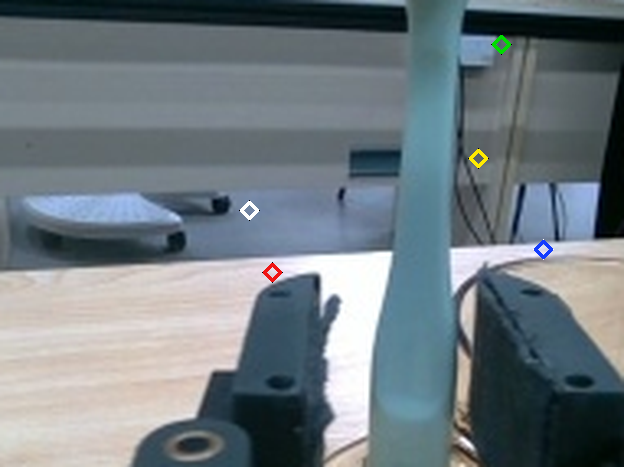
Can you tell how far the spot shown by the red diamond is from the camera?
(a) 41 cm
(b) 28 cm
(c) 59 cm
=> a
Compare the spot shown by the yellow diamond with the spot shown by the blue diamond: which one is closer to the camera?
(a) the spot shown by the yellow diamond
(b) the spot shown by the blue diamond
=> b
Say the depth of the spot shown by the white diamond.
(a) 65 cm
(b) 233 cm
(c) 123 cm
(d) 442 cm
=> b
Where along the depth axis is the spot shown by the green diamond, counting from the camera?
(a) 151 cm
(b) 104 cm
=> a
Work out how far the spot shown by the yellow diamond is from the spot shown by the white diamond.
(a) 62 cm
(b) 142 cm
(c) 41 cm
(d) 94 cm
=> d
